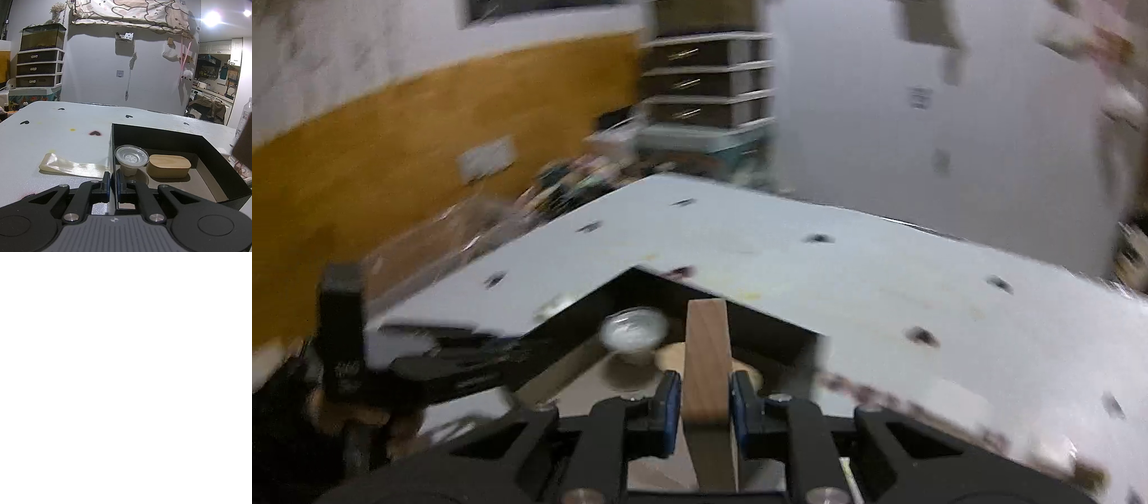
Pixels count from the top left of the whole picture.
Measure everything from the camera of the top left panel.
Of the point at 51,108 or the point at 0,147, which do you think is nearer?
the point at 0,147

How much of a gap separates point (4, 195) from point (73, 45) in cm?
114.4

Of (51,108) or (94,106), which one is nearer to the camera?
(51,108)

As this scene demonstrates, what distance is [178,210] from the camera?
0.059 meters

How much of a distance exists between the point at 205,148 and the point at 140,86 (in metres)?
0.980

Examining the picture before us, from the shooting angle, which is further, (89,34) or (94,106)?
(89,34)

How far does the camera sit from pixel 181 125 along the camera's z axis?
54.6cm

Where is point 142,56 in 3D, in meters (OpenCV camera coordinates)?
(0.141, -0.565, 1.070)

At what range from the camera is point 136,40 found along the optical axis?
1012mm

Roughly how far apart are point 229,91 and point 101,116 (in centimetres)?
261.6

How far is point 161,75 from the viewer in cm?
114.5

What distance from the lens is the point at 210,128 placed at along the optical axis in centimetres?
60.8

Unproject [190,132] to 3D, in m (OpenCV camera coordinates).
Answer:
(0.232, 0.020, 0.488)

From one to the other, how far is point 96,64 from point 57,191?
1135 millimetres

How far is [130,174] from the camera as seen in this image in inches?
8.66

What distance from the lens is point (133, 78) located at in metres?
1.137

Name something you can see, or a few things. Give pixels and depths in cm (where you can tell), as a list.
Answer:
- oval wooden case (169, 166): 23.3 cm
- clear plastic cup (131, 157)

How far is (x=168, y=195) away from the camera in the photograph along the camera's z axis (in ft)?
0.246
